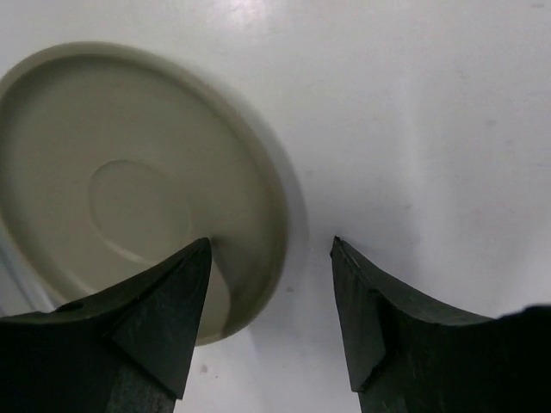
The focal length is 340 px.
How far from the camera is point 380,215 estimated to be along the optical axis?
0.460 ft

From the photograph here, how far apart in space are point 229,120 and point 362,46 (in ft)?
0.179

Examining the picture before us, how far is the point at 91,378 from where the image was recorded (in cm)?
6.1

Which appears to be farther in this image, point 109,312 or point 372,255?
point 372,255

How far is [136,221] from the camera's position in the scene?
16.1cm

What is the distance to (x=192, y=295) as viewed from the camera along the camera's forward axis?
119 millimetres

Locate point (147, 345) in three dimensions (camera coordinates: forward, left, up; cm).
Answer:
(8.1, 3.2, -3.4)

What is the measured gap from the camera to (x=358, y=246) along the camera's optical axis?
148 millimetres

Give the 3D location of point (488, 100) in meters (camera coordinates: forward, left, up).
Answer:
(0.115, -0.071, 0.036)

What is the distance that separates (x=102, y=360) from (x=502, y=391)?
0.206 feet

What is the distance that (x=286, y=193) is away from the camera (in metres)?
0.144

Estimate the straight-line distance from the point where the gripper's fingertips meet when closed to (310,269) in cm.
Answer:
2.4

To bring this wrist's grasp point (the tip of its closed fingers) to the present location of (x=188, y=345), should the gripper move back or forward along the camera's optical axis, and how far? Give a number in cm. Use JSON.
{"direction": "back", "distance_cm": 3.6}

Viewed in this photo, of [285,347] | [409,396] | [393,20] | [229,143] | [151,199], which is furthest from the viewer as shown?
[285,347]

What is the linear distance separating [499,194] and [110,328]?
0.440ft

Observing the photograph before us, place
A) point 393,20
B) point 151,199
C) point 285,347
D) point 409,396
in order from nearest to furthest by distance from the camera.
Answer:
point 409,396, point 393,20, point 151,199, point 285,347

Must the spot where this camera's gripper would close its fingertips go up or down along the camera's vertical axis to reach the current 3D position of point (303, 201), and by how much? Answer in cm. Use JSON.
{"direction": "up", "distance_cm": 2.0}

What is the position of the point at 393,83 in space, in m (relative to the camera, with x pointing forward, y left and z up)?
(0.119, -0.039, 0.043)

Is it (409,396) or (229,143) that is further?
(229,143)

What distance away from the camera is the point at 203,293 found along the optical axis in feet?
0.437

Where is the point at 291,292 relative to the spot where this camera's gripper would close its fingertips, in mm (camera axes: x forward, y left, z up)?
(17, -10, -24)

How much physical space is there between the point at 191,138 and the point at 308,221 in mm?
60

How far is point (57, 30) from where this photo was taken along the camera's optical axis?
0.137 meters

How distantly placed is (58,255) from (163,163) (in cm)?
8.8

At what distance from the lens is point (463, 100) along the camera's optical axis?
117 millimetres

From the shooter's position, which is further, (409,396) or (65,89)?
(65,89)

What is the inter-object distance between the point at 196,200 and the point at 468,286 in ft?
0.408
